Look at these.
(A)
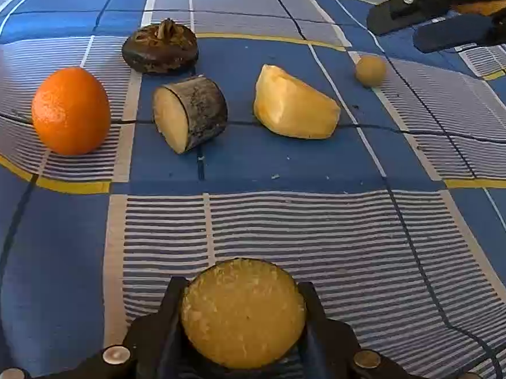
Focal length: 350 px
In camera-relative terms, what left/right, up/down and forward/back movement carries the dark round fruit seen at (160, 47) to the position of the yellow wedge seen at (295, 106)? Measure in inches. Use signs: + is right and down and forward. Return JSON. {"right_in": 3.0, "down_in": 1.8, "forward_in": -0.9}
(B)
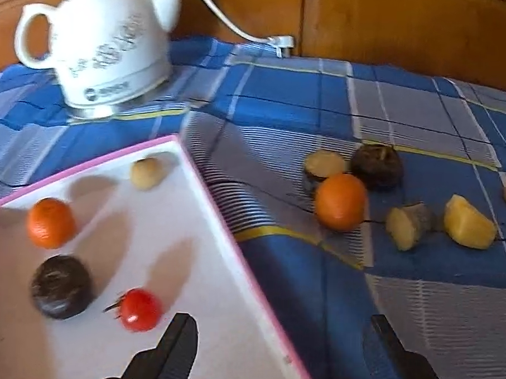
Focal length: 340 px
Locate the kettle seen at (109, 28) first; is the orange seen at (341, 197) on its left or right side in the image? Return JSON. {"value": "right"}
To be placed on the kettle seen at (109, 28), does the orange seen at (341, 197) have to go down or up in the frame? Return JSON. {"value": "up"}
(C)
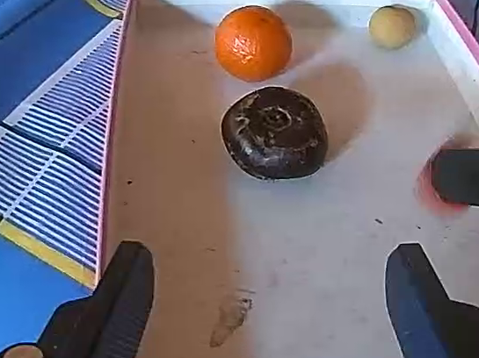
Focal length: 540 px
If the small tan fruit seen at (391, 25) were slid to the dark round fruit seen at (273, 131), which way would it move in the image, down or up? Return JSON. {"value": "down"}
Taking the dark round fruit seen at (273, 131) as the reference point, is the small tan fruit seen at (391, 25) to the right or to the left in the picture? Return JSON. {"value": "right"}
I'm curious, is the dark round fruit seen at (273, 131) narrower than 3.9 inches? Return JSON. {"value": true}
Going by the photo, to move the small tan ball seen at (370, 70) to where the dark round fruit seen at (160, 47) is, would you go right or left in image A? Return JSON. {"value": "left"}
